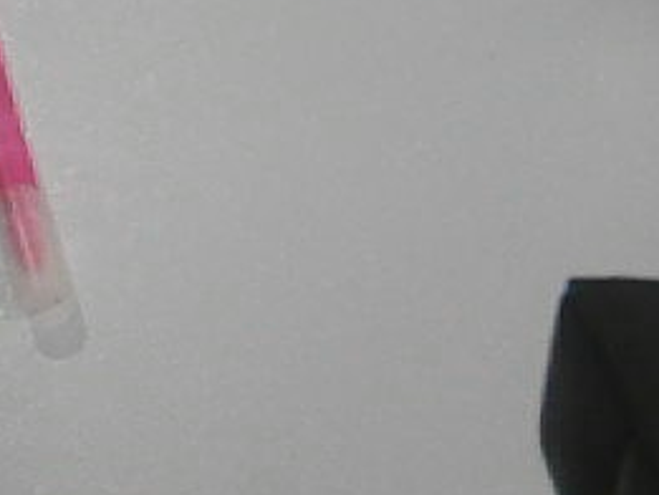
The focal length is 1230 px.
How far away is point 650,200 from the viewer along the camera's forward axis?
385 millimetres

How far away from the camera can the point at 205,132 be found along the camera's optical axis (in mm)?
388

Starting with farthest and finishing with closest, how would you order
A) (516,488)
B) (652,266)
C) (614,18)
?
1. (614,18)
2. (652,266)
3. (516,488)

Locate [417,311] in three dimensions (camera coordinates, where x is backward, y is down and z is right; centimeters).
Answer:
(-36.7, 1.8, 2.5)

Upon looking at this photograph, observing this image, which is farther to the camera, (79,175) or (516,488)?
(79,175)

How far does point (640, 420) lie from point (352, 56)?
316 millimetres

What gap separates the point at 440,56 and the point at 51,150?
12.9cm

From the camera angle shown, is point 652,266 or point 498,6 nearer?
point 652,266

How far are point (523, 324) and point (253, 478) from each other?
8.9 cm

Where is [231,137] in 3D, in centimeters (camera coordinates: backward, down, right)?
(-38.7, -3.4, -3.1)

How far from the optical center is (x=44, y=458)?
0.346 metres

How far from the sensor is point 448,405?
35.7 cm

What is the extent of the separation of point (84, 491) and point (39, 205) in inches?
3.27

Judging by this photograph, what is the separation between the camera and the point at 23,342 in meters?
0.358

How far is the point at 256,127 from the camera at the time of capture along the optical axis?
389mm

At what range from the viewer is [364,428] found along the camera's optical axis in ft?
1.160

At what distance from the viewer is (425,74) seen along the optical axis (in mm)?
399

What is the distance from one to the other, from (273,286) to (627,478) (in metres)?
0.275

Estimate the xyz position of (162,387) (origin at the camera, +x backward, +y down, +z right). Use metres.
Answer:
(-0.355, 0.039, -0.047)

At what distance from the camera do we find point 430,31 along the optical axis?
1.331ft

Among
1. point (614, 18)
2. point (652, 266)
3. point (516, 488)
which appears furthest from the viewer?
point (614, 18)

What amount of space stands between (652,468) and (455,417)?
0.268 metres

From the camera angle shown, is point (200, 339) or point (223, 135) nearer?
point (200, 339)
